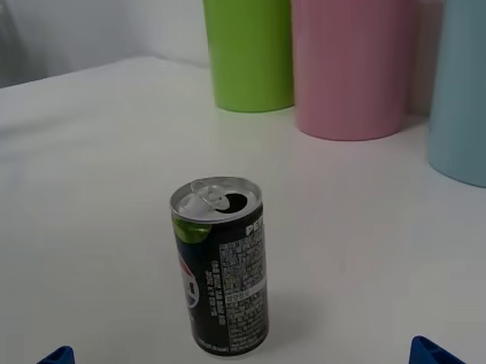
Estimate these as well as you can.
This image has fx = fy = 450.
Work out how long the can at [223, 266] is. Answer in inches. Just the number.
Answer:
4.4
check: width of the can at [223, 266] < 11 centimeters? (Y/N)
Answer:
Y
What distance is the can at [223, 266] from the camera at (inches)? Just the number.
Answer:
9.8
